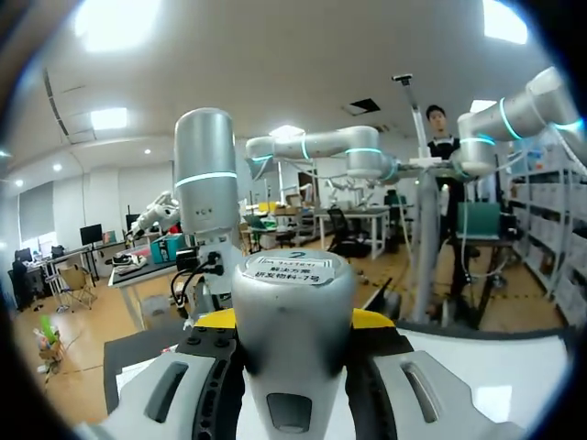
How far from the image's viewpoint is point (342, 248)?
2.265 m

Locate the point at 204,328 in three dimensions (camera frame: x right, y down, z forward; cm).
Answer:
(-4.4, 4.8, 7.4)

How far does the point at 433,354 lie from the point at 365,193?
3484 millimetres

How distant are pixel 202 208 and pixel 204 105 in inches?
118.07

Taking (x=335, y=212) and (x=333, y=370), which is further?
(x=335, y=212)

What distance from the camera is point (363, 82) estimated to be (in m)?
2.037

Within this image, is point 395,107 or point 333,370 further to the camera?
point 395,107

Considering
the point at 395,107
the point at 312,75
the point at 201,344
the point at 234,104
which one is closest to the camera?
the point at 201,344

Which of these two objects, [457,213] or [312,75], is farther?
[312,75]

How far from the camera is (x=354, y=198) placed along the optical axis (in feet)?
13.202

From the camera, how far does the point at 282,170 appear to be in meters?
5.303

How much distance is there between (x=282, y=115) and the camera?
3.095m

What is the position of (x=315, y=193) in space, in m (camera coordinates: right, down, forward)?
(0.473, -0.946, 5.480)

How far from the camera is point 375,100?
8.322ft

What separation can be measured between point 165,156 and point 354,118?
4.331 metres

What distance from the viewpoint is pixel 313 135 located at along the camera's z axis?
62.7 cm

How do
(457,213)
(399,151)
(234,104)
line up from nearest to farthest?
(457,213)
(234,104)
(399,151)

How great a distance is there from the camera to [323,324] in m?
0.061

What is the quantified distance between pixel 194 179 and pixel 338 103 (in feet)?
10.796

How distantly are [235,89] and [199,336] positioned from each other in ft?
9.384

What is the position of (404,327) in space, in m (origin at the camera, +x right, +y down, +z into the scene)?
(0.253, 0.242, 0.371)

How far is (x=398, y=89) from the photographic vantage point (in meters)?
2.073

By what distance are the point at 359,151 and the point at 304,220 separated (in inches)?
172.52
